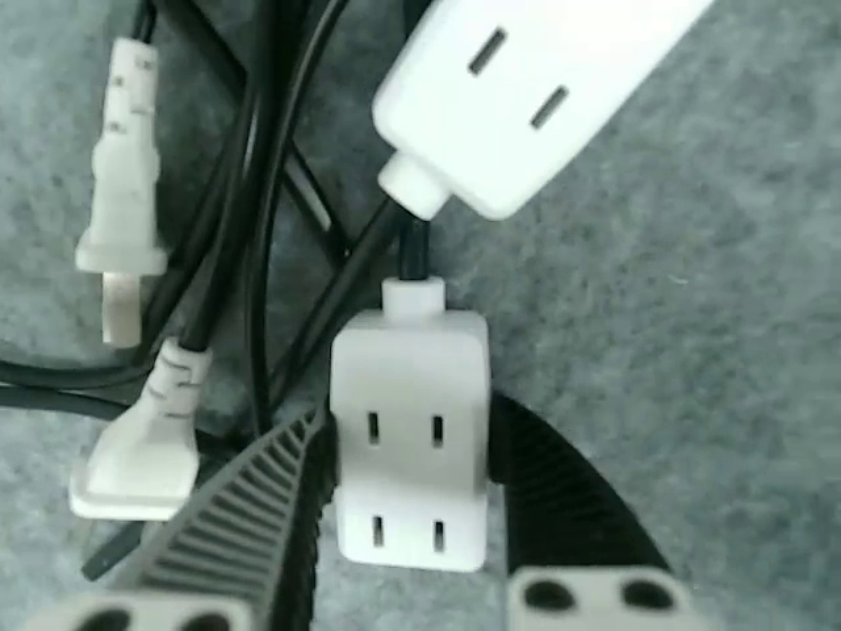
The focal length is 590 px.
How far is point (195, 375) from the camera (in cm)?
11.6
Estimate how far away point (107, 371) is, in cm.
13.5
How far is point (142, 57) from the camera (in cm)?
10.2
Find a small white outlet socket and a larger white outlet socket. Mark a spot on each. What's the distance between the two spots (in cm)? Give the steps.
Small white outlet socket: pixel (406, 395), depth ≈ 10.3 cm
Larger white outlet socket: pixel (524, 93), depth ≈ 8.5 cm
Offset across the image ≈ 4.9 cm
Depth offset = 10.3 - 8.5 = 1.8 cm
Straight-line distance = √(offset across the image² + depth offset²) = √(4.9² + 1.8²) = 5.2 cm
